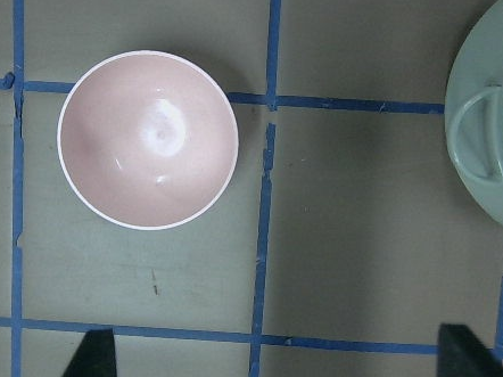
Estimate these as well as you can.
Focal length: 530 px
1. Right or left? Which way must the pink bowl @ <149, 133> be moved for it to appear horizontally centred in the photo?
Right.
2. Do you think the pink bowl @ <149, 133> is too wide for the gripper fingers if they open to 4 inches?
Yes.
